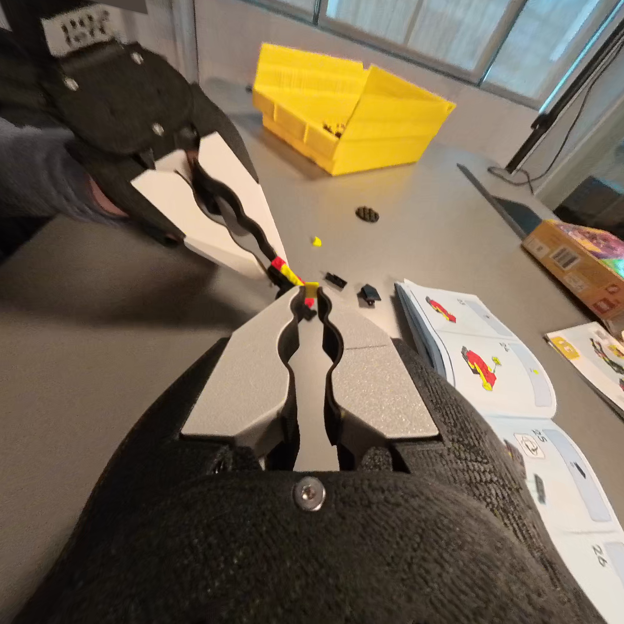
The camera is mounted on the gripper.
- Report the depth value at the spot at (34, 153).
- 0.180 m
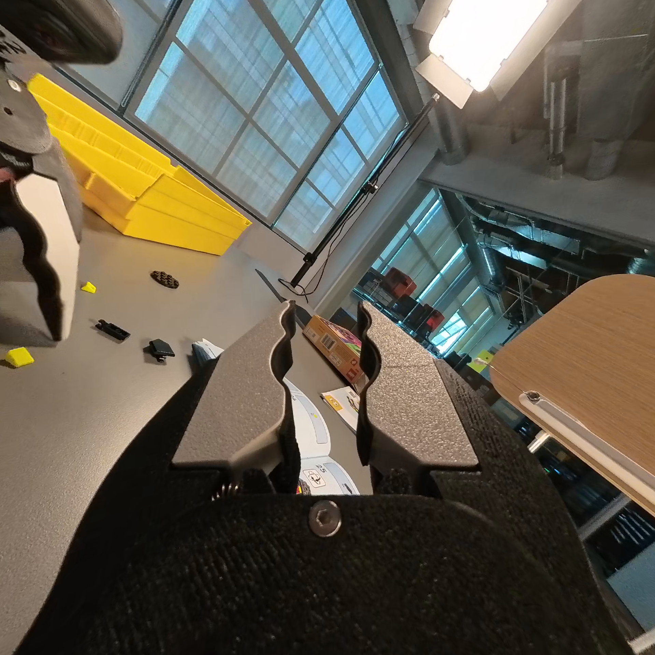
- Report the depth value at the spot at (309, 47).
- 2.515 m
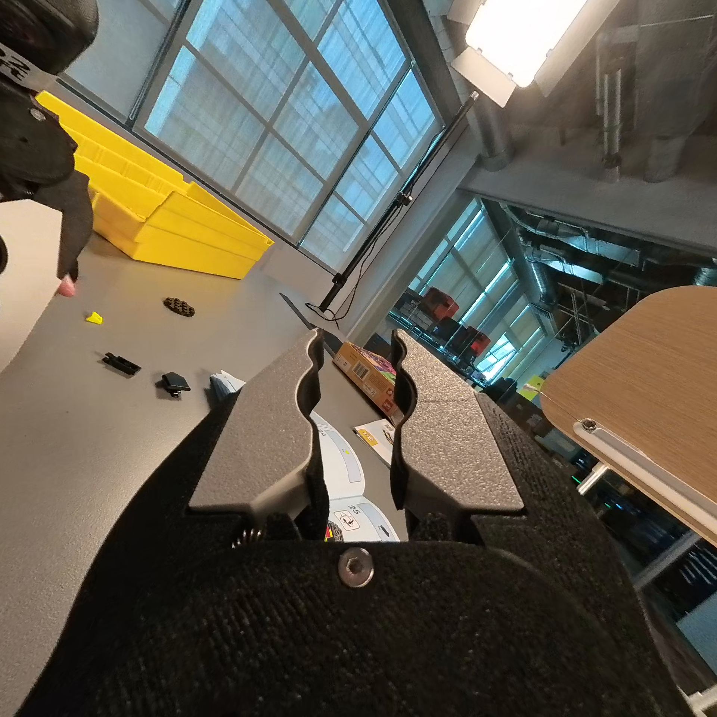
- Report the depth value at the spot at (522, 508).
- 0.063 m
